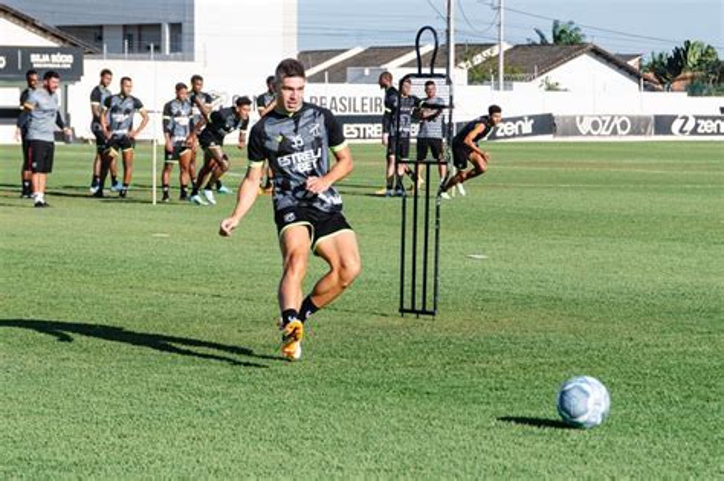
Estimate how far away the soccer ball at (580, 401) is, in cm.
821.1
